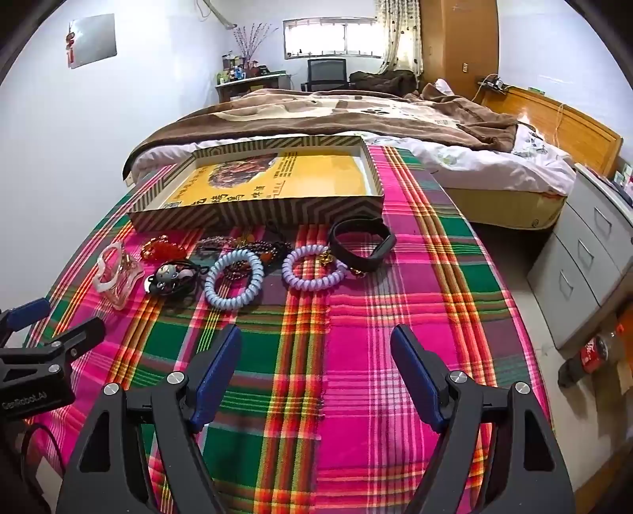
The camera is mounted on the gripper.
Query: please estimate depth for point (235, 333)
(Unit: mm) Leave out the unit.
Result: 103
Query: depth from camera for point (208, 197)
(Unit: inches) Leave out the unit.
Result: 12.3
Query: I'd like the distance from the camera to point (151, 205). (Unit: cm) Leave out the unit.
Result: 30.3
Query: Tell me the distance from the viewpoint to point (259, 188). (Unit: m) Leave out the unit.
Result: 0.317
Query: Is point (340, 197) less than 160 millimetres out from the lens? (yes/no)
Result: No.
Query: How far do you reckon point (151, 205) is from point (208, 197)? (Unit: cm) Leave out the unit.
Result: 9.9
